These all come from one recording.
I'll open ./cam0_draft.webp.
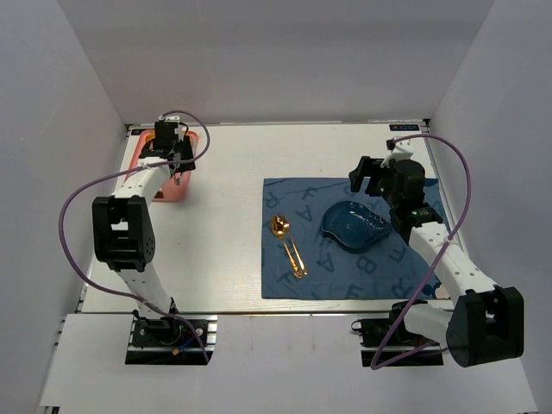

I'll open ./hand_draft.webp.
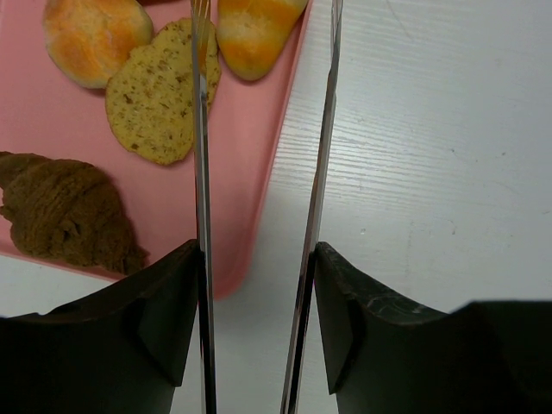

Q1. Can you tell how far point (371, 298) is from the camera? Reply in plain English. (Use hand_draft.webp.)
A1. 8.2cm.

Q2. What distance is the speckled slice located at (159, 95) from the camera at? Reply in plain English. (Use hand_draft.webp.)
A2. Its depth is about 21.5cm.

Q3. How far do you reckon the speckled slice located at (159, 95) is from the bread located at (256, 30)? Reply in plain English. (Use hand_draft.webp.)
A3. roughly 7.3cm

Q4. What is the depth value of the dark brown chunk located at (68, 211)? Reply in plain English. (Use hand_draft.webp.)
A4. I'd estimate 20.6cm.

